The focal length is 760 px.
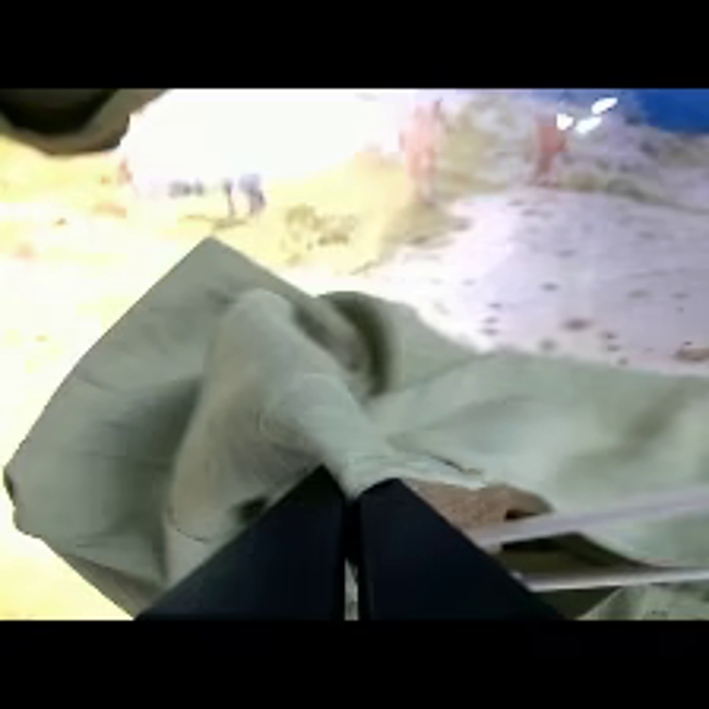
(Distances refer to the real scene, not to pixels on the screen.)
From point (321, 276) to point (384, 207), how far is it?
5.6cm

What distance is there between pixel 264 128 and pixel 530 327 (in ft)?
0.62

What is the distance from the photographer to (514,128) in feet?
1.49

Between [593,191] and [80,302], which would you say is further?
[593,191]

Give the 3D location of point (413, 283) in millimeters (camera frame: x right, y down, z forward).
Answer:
(45, -46, 417)

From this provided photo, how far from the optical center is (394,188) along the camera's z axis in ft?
1.37

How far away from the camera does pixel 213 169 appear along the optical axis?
37.5cm

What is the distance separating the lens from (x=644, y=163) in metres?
0.50

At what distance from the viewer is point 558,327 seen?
0.45 metres

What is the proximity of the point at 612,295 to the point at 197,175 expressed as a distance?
0.27 m

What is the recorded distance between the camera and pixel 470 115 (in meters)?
0.44

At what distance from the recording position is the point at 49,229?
1.127ft

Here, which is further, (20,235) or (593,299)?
(593,299)

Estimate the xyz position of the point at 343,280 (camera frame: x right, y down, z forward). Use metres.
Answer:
(0.007, -0.045, 0.399)

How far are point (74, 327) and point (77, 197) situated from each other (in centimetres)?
6.0

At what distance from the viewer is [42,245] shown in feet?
1.12

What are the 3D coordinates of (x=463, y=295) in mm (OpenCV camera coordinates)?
(75, -40, 429)

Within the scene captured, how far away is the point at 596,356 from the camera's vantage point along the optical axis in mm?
462

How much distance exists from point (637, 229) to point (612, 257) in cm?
3.1

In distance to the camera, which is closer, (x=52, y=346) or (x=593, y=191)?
(x=52, y=346)

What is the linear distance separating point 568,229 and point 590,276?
3.2 centimetres
